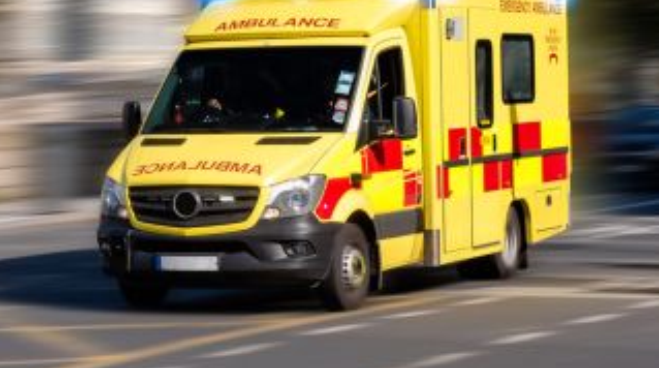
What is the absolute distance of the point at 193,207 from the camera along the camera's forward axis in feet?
52.4

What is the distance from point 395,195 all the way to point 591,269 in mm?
4051

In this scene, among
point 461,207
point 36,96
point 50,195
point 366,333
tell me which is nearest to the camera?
point 366,333

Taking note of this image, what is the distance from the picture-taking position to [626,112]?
3707 centimetres

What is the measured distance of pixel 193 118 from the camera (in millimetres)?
16848

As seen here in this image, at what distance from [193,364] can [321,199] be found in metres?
2.97

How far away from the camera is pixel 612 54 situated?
42.2 metres

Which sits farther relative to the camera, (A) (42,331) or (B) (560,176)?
(B) (560,176)

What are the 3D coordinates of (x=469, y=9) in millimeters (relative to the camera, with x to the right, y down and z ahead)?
(1132, -1406, 17962)

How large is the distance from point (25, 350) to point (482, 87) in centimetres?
547

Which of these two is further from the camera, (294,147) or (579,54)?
(579,54)

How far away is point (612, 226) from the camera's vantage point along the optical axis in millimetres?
26705

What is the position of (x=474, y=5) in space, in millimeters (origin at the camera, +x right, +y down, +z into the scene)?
(1170, -1446, 18039)

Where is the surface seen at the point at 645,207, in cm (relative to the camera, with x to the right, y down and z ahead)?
(440, 33, 3114)

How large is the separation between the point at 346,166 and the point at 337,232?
0.49 meters

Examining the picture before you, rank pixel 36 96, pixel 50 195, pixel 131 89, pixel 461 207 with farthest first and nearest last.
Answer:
pixel 131 89
pixel 36 96
pixel 50 195
pixel 461 207

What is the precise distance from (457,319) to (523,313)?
762mm

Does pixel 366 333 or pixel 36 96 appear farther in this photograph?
pixel 36 96

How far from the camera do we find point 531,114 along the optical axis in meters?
19.6

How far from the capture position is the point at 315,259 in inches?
631

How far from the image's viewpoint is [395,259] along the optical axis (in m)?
17.1

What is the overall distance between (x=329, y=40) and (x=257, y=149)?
1183 millimetres

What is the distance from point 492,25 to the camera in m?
18.4
